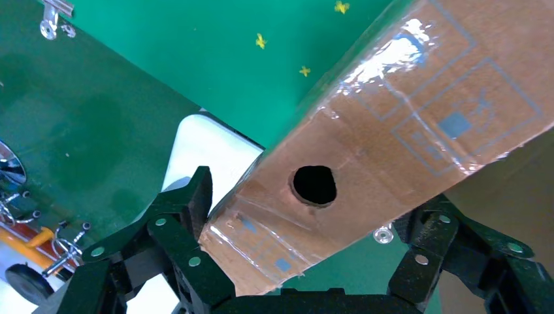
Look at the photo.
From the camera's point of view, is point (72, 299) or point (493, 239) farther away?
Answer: point (493, 239)
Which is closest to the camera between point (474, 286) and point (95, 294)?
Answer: point (95, 294)
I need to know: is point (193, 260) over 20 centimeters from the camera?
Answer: No.
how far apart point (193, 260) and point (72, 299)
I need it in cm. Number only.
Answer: 3.1
